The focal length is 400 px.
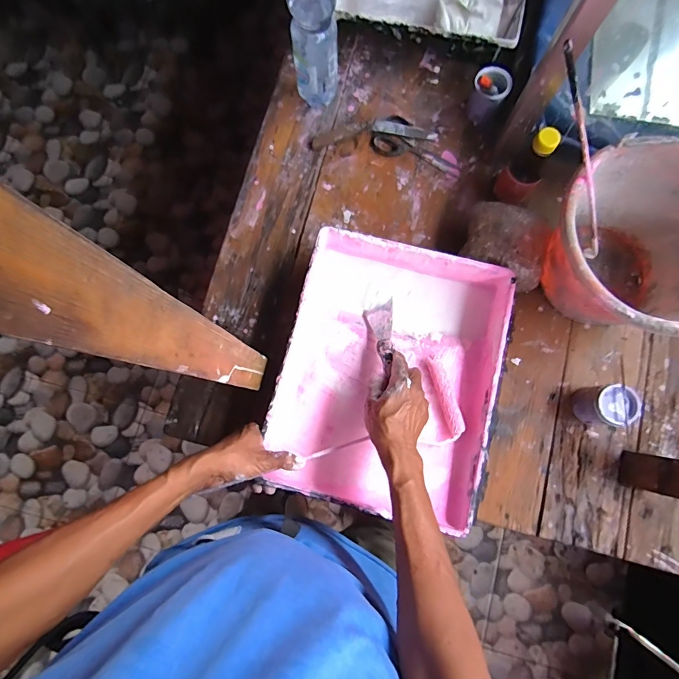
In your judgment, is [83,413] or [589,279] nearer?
[589,279]

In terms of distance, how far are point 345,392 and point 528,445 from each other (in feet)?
0.928

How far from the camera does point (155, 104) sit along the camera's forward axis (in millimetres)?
1553

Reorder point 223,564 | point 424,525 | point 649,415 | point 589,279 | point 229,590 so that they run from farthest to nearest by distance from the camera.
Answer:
point 649,415 > point 589,279 > point 424,525 > point 223,564 > point 229,590

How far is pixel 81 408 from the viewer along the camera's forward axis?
4.451 ft

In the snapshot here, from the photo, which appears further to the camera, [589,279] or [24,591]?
[589,279]

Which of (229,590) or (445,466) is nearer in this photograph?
(229,590)

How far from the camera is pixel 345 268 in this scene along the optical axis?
23.94 inches

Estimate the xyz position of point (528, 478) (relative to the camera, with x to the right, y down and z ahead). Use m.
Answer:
(0.274, 0.202, 0.584)

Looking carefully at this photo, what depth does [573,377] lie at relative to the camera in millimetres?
606

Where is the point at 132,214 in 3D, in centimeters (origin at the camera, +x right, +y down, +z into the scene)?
(-76.3, -46.1, 148.4)

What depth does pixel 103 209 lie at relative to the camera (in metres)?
1.482

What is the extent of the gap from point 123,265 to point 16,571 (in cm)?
29.9

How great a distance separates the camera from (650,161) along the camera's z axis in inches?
20.55

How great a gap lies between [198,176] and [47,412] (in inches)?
38.58

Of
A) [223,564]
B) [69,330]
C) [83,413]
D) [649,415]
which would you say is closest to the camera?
[69,330]

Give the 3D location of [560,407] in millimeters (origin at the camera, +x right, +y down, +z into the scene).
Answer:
(330, 102, 601)

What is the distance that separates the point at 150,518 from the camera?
401 millimetres

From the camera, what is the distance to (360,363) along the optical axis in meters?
0.571

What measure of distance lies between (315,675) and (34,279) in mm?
274

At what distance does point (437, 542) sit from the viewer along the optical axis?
1.290 feet

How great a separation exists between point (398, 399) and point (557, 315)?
329mm

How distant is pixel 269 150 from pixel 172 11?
1.207 m
